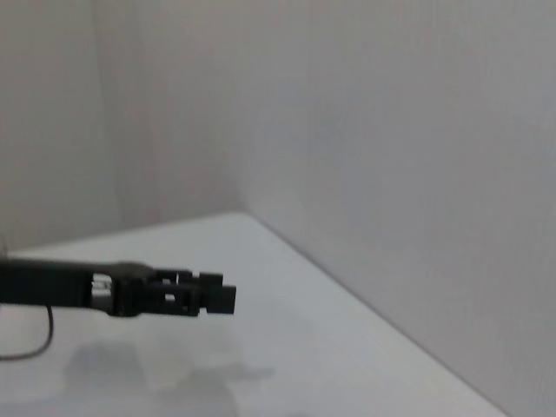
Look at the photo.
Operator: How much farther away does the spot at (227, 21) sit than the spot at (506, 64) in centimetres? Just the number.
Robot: 33.6
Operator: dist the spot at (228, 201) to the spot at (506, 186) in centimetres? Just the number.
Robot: 50.1
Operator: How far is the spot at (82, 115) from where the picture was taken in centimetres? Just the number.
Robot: 127.7
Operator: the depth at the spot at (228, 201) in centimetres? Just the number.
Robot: 80.8
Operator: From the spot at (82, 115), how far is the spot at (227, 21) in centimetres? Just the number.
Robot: 72.3
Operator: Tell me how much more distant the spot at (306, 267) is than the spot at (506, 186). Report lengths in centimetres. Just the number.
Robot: 23.6
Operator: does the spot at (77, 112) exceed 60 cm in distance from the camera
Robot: Yes
